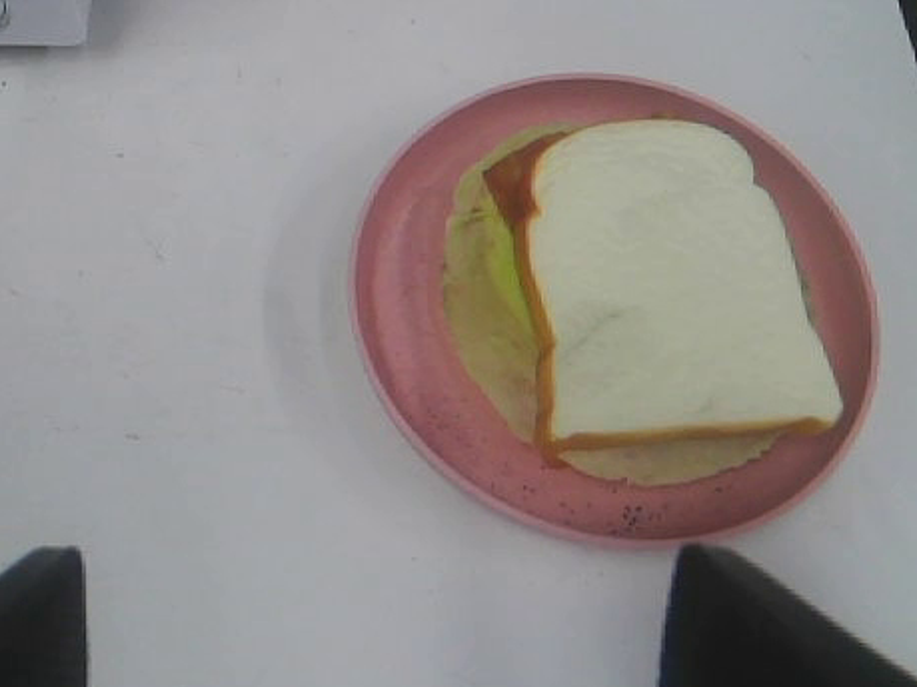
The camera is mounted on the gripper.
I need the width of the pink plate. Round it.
21 centimeters
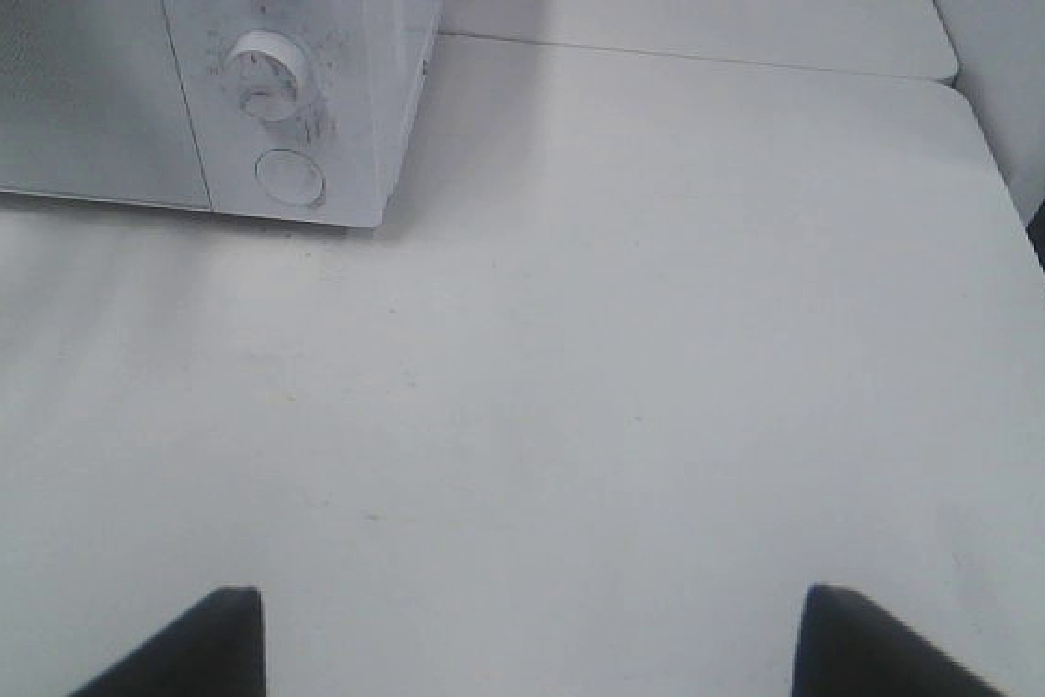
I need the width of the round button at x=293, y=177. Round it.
3 centimeters
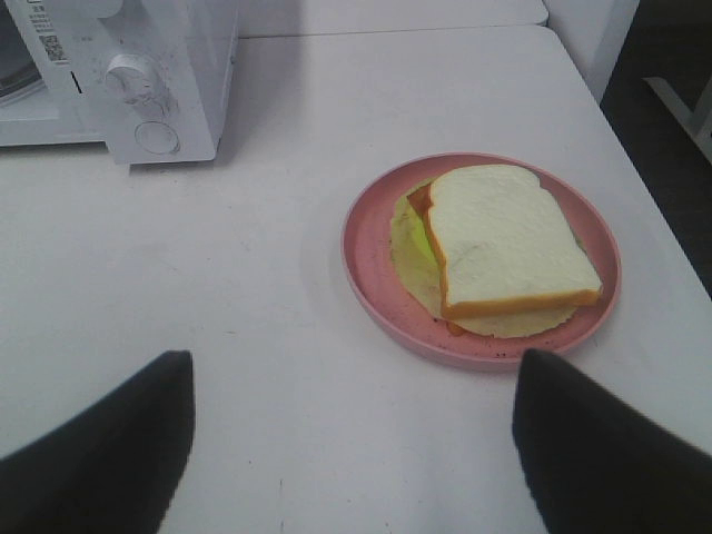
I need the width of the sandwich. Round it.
13 centimeters
